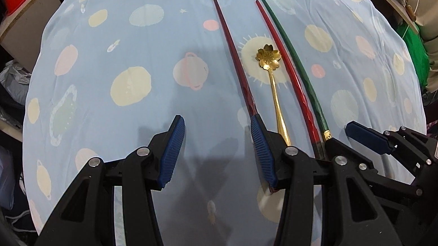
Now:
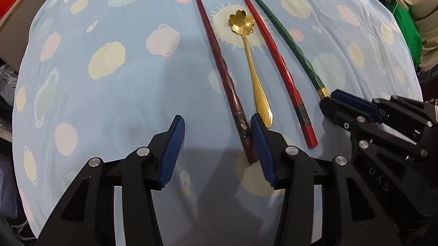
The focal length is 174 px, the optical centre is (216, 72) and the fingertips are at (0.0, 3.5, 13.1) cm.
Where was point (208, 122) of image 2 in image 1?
[234, 157]
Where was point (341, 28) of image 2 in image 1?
[358, 61]
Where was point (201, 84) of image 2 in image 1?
[229, 122]
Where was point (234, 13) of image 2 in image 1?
[262, 47]
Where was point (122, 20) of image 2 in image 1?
[146, 43]
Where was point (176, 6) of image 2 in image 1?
[202, 33]
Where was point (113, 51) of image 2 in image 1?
[138, 77]
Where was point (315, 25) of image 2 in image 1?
[335, 60]
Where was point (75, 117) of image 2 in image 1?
[98, 144]
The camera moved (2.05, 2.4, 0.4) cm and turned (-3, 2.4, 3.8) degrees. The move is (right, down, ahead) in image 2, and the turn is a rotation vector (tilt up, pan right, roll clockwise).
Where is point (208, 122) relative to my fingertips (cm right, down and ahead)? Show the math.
Same point in image 1: (234, 157)
Lens distortion: too large to triangulate
Depth ≈ 12.9 cm
Right of the camera = (x - centre x) · depth / focal length = (208 - 216) · 12.9 / 174 = -0.6 cm
Down from the camera = (y - centre y) · depth / focal length = (122 - 72) · 12.9 / 174 = 3.7 cm
Offset = (right, down, depth) - fingertips = (-0.6, 3.7, 12.9) - (0.0, 3.5, 13.1) = (-0.6, 0.2, -0.2) cm
Between the fingers? yes
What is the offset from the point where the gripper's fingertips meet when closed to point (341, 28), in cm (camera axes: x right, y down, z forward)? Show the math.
Same point in image 1: (358, 61)
Lens distortion: too large to triangulate
Depth ≈ 19.4 cm
Right of the camera ≈ 17.7 cm
Down from the camera ≈ -6.4 cm
Offset = (right, down, depth) - fingertips = (17.7, -6.4, 19.4) - (0.0, 3.5, 13.1) = (17.7, -9.9, 6.3) cm
Between the fingers? no
